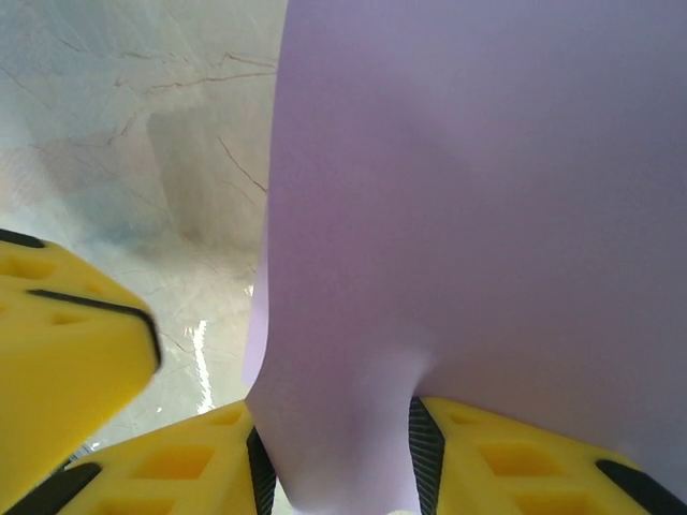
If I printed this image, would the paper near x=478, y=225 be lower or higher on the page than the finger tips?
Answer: higher
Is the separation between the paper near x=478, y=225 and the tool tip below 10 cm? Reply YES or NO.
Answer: YES
